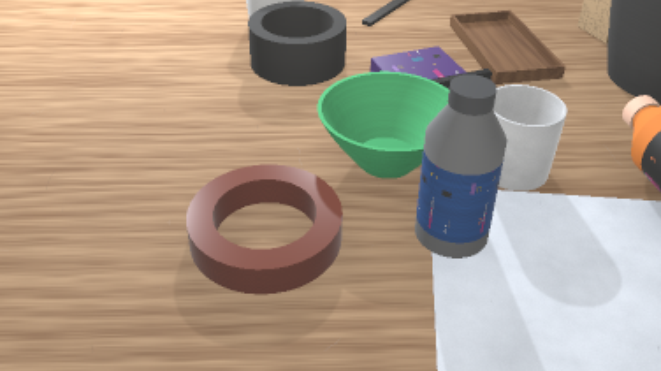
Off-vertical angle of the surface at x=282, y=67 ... 0 degrees
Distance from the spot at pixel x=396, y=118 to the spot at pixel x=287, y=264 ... 0.200 m
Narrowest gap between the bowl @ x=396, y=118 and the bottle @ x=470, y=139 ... 0.010 m
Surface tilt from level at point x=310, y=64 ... 90 degrees
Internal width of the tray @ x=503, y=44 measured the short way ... 0.069 m
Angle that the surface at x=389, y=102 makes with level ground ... 57 degrees
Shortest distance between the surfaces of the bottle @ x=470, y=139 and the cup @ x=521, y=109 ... 0.043 m
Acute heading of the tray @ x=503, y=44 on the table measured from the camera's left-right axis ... 79 degrees
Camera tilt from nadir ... 51 degrees
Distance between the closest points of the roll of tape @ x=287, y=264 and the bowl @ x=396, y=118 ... 0.030 m
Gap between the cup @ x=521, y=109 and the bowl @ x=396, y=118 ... 0.016 m
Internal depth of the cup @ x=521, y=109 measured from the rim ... 0.057 m
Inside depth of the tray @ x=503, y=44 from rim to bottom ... 0.011 m
